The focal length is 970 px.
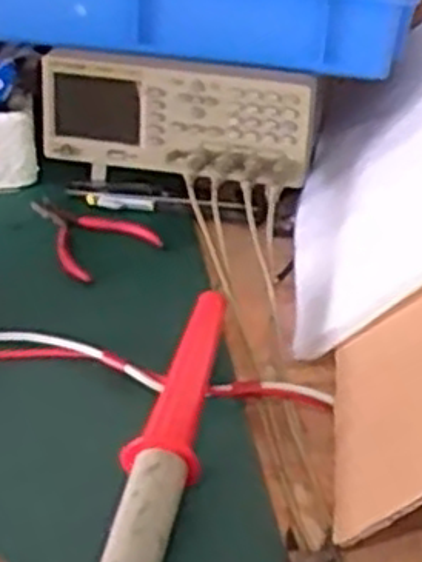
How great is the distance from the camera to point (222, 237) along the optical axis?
0.786 m

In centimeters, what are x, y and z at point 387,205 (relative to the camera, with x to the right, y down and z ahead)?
(12.6, -5.4, 68.8)

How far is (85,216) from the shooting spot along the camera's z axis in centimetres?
79.7

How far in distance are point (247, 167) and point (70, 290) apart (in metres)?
0.161

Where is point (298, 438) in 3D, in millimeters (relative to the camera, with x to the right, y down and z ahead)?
(54, 96, 606)

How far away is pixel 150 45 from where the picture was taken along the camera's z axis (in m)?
0.755

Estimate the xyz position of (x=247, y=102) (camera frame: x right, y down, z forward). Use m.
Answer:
(0.027, -0.134, 0.723)

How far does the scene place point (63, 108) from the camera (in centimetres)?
76.5

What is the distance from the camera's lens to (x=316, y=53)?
2.402ft

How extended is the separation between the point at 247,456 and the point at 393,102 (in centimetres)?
34.7

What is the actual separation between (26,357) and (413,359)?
0.256 meters

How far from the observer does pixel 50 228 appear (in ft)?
2.546

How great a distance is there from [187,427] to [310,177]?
0.300m

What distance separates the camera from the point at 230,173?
29.10 inches

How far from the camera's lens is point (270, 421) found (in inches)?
24.41

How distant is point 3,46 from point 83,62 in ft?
0.312

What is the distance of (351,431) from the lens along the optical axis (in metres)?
0.574
